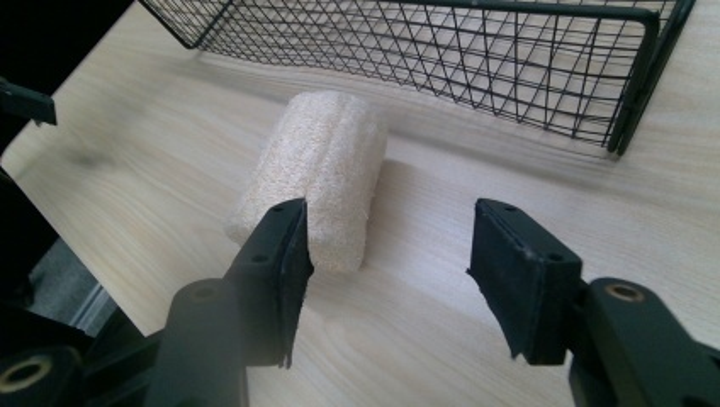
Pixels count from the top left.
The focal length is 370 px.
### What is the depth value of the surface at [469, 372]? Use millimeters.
154

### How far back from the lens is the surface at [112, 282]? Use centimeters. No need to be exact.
26

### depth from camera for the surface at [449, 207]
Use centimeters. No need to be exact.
19

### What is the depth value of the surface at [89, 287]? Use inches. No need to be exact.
47

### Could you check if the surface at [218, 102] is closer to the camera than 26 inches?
Yes

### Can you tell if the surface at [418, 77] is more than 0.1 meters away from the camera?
Yes

